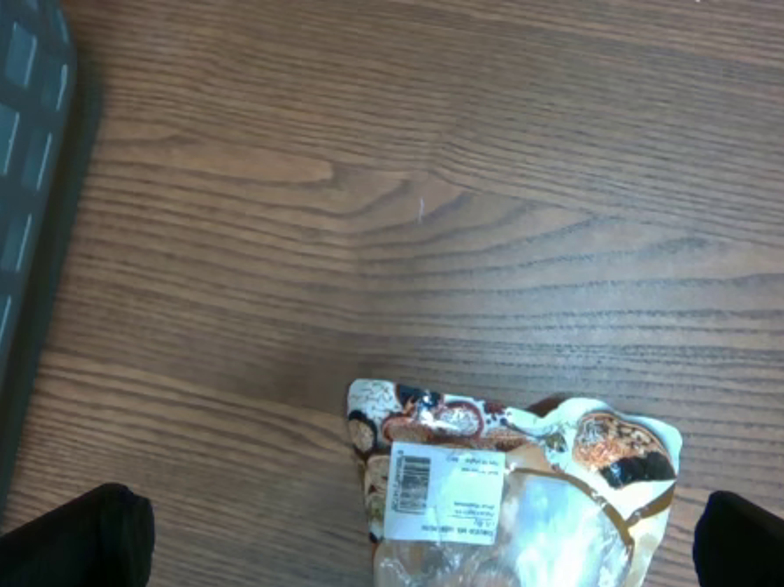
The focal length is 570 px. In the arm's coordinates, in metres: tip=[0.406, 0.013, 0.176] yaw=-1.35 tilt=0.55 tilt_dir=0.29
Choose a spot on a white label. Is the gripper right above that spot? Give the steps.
White label: pixel (446, 480)
Going straight down, the gripper lands at: (428, 426)
Error right in the image ≈ 0.008 m
Error up in the image ≈ -0.021 m
Image right, in the arm's axes = (cos(yaw), sin(yaw)) = (cos(-1.35), sin(-1.35)) = (0.219, -0.976)
Image up, in the arm's axes = (-sin(yaw), cos(yaw)) = (0.976, 0.219)
Move = error right × image right + error up × image up = 0.008 × (0.219, -0.976) + (-0.021) × (0.976, 0.219) = (-0.019, -0.012) m
New position = tip + move = (0.406, 0.013) + (-0.019, -0.012) = (0.387, 0.001) m
Length of the move = √((-0.019)² + (-0.012)²) = 0.022 m
Lined up (within 0.02 m)? 0.022 ≥ 0.02, so no
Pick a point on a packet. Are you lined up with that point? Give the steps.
Packet: pixel (516, 498)
Going straight down, the gripper lands at: (428, 426)
Error right in the image ≈ 0.038 m
Error up in the image ≈ -0.029 m
Image right, in the arm's axes = (cos(yaw), sin(yaw)) = (cos(-1.35), sin(-1.35)) = (0.219, -0.976)
Image up, in the arm's axes = (-sin(yaw), cos(yaw)) = (0.976, 0.219)
Move = error right × image right + error up × image up = 0.038 × (0.219, -0.976) + (-0.029) × (0.976, 0.219) = (-0.020, -0.043) m
New position = tip + move = (0.406, 0.013) + (-0.020, -0.043) = (0.386, -0.030) m
Length of the move = √((-0.020)² + (-0.043)²) = 0.047 m
Lined up (within 0.02 m)? 0.047 ≥ 0.02, so no
